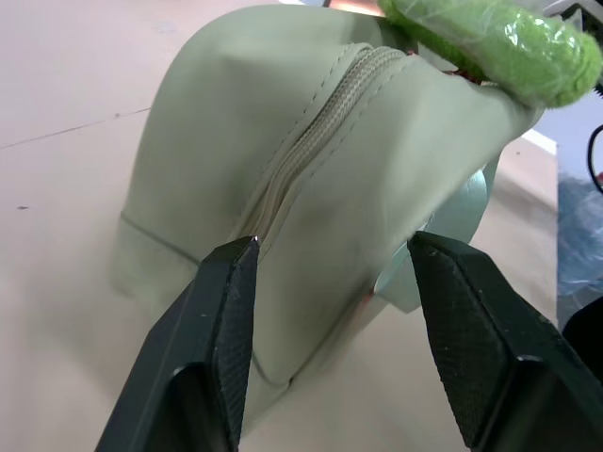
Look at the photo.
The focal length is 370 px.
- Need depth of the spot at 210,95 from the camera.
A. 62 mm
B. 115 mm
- B
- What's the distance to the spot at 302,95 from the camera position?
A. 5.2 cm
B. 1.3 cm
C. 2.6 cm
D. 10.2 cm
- D
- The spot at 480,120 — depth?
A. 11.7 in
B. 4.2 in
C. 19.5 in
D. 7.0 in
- B
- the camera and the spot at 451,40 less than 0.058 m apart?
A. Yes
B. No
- B
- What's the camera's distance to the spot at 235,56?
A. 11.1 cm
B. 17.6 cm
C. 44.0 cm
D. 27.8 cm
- A
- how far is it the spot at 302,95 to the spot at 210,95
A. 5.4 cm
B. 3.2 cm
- B
